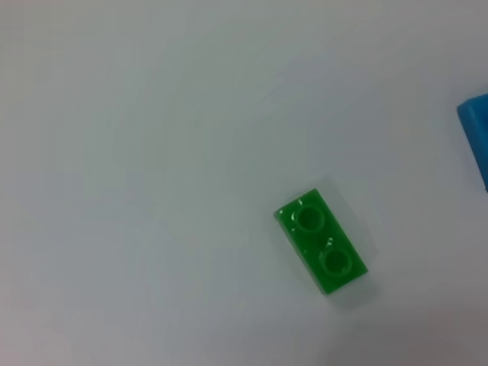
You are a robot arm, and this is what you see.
1. How much jaw opening does the green block @ (x=314, y=232) require? Answer in meters. Number only.
0.016
2. What's your best estimate of how long the green block @ (x=314, y=232) is? Answer in meters. Number only.
0.031
3. What distance separates the green block @ (x=314, y=232) from the camera? Answer in meters. Number only.
0.186
4. What's the z-distance of the blue block @ (x=472, y=112) from the camera? Answer in meters. Number only.
0.191
